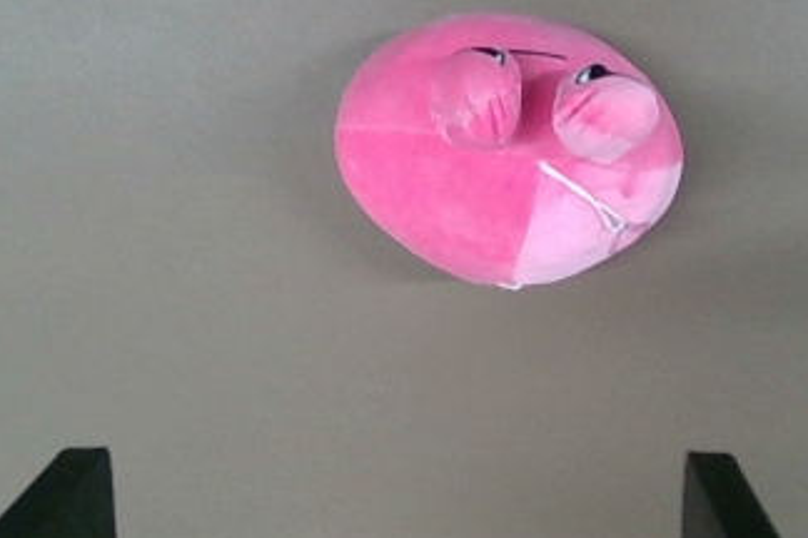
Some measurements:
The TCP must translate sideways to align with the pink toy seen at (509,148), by 3 centimetres right.
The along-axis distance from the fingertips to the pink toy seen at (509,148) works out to 30 centimetres.
